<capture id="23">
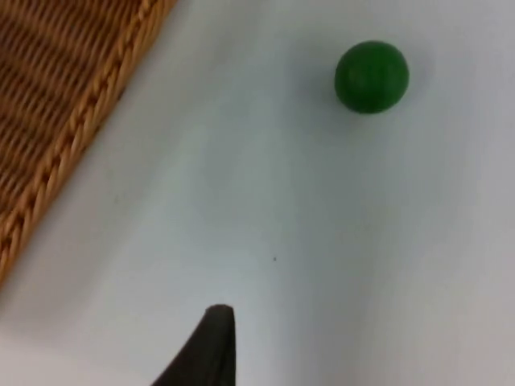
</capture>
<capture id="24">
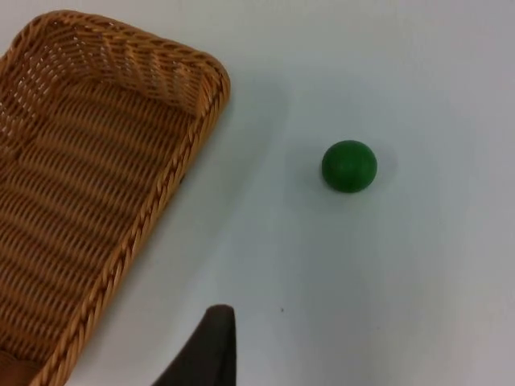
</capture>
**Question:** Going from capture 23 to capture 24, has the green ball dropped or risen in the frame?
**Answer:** dropped

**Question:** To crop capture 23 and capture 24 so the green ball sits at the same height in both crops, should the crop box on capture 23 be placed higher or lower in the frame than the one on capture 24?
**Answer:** higher

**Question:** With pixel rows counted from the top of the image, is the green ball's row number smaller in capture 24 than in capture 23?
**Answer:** no

